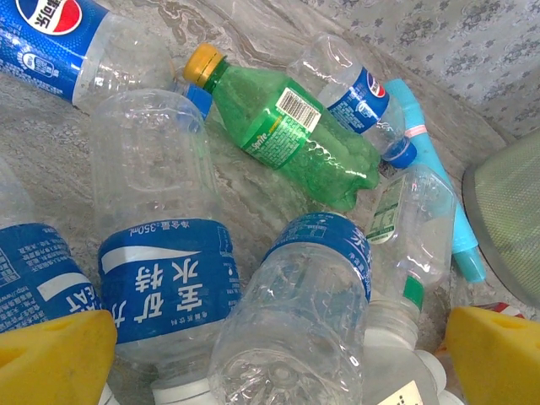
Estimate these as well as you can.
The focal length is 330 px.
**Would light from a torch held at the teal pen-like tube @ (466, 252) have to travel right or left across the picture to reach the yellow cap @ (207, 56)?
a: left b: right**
a

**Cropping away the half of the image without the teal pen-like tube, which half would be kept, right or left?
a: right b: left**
a

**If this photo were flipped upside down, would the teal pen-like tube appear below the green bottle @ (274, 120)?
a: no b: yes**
a

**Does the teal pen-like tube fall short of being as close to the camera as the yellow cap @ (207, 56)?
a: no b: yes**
b

